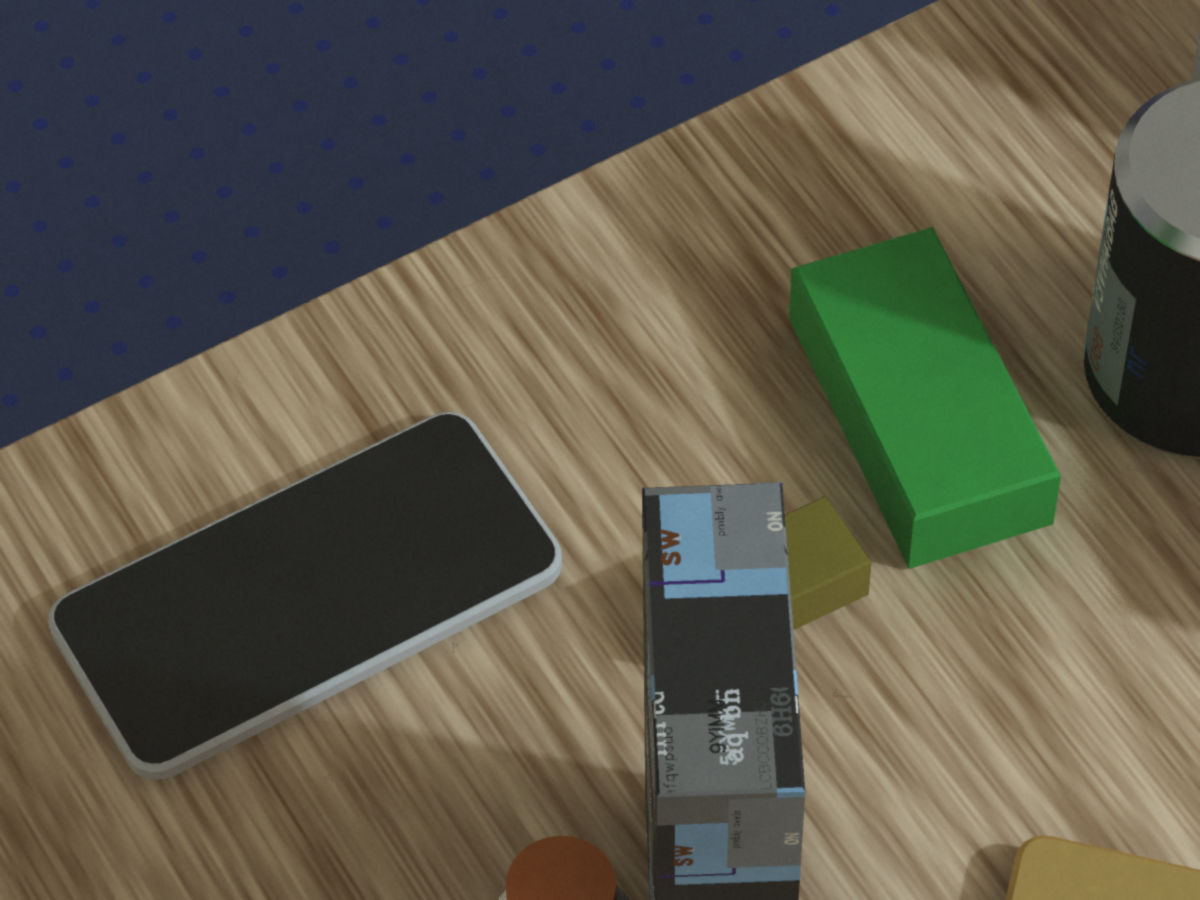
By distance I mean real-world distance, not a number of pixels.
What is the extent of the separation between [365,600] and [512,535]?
0.169 feet

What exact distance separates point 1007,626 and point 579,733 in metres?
0.139

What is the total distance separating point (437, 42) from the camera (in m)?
2.087

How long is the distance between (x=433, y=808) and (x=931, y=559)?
178 millimetres

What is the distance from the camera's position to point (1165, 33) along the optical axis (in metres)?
1.288

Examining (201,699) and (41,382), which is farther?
(41,382)

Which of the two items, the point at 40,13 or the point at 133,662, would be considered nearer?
the point at 133,662

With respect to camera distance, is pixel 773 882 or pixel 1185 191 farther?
pixel 1185 191

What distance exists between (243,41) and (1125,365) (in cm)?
102.1

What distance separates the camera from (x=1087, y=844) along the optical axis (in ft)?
3.590

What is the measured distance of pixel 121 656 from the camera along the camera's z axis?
1139mm

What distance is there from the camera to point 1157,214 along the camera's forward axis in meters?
1.103

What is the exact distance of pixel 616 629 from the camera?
1152mm

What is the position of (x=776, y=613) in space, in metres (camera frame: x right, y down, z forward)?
(0.046, 0.042, 0.952)

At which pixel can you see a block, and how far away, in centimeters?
(923, 397), 116.4 centimeters

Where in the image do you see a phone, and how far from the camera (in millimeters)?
(303, 594), 1151 millimeters

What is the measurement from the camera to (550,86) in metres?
2.068

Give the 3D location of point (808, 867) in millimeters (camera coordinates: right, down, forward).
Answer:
(63, 126, 1103)

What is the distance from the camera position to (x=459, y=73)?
2074mm
